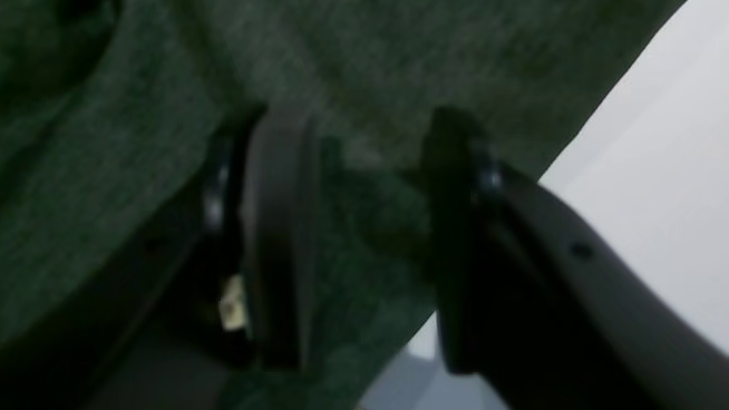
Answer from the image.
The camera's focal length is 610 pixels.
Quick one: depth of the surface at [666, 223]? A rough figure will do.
18 cm
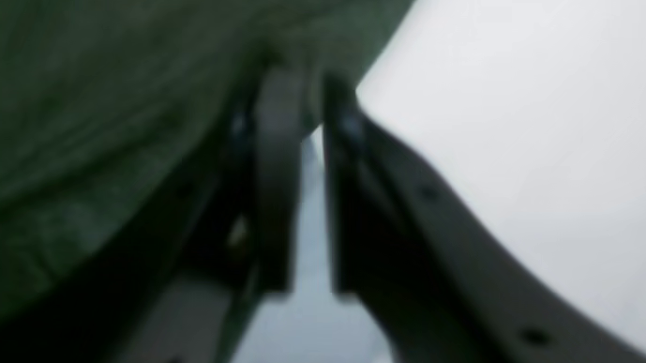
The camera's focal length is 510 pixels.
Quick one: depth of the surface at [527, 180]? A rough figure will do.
20 cm
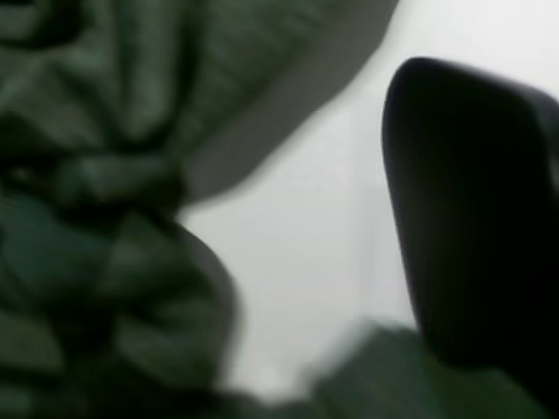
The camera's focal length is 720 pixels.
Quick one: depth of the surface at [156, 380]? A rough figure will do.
16 cm
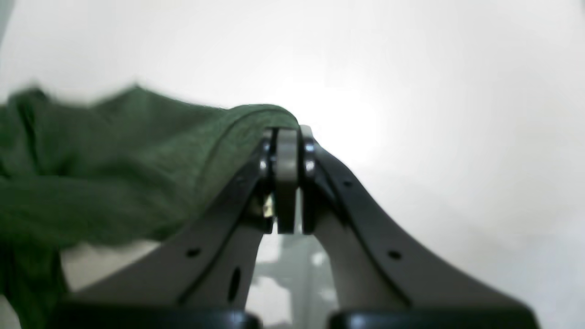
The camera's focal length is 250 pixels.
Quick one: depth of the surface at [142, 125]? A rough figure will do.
25 cm
